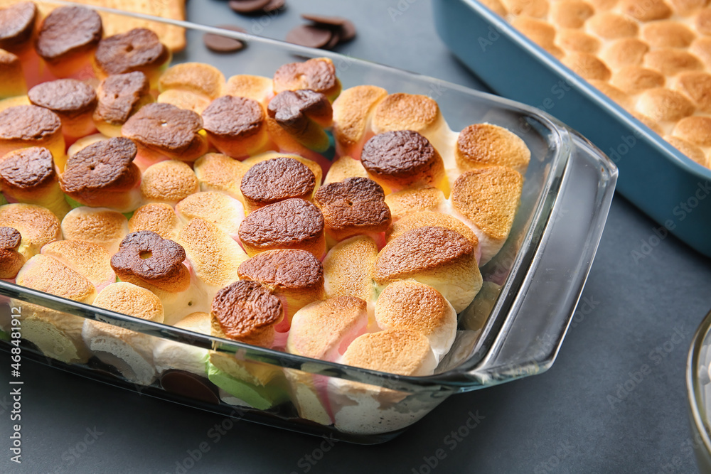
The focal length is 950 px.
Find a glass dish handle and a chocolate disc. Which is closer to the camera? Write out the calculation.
Glass dish handle: pixel (555, 271), depth: about 34.1 cm
Chocolate disc: pixel (309, 36), depth: about 50.3 cm
Comparison: 34.1 < 50.3
Answer: glass dish handle
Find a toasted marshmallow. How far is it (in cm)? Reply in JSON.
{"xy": [431, 264], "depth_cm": 33.8}
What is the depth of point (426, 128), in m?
0.388
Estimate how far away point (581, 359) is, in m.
0.385
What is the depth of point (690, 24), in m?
0.467
